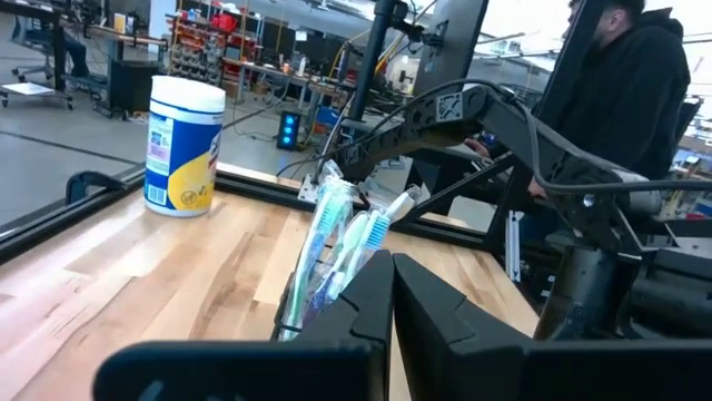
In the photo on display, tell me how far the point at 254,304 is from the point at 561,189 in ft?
1.230

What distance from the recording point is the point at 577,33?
2.164 feet

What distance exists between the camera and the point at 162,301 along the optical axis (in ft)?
1.402

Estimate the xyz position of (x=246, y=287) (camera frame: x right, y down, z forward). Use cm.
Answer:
(-15.5, 11.4, 49.3)

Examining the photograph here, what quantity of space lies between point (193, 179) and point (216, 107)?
126mm

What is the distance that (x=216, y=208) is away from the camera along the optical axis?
2.249 feet

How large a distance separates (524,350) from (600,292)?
0.309m

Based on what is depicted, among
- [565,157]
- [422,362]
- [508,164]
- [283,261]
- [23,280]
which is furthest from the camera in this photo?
[508,164]

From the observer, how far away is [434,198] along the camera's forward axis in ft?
2.681

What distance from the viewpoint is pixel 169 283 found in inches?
18.08

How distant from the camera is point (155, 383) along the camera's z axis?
3.6cm

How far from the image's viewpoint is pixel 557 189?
307mm

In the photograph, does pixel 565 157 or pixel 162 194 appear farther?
pixel 162 194

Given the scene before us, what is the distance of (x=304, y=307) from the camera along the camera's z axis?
305 mm

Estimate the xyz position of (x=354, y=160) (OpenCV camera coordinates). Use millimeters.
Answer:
(-9, -79, 654)

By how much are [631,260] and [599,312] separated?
4.8 cm

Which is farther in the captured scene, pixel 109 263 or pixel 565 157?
pixel 109 263
